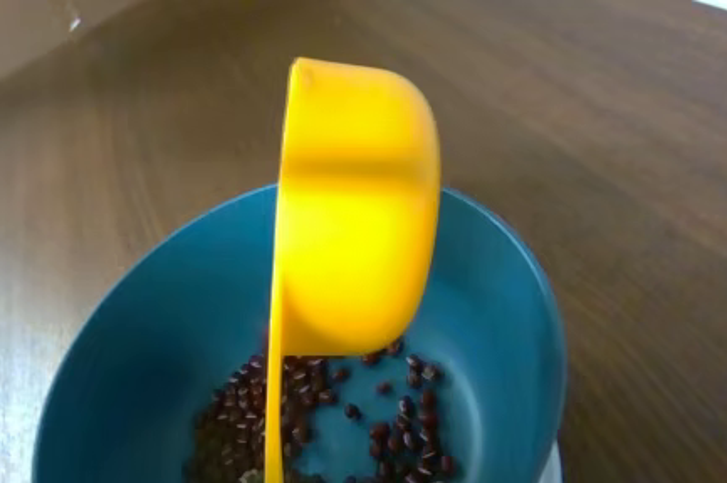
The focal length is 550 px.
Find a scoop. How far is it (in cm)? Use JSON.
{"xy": [358, 181], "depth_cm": 9.6}
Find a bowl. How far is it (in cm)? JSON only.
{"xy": [172, 332], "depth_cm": 23.7}
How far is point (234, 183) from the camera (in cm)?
42.3
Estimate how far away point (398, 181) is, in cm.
9.6
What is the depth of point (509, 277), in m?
0.169
